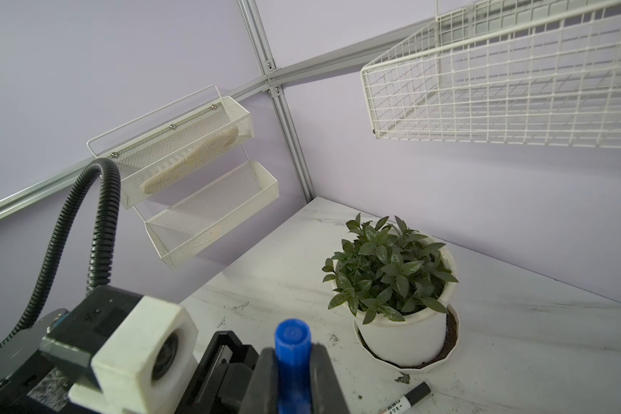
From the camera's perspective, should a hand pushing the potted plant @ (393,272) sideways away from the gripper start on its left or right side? left
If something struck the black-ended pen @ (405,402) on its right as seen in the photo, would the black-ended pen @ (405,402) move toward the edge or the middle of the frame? the middle
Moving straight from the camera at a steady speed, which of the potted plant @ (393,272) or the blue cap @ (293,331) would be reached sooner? the blue cap
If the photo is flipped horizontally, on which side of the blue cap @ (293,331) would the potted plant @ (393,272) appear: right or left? left
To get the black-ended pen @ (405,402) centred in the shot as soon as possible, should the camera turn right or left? right
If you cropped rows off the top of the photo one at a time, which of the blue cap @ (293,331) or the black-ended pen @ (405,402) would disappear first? the blue cap
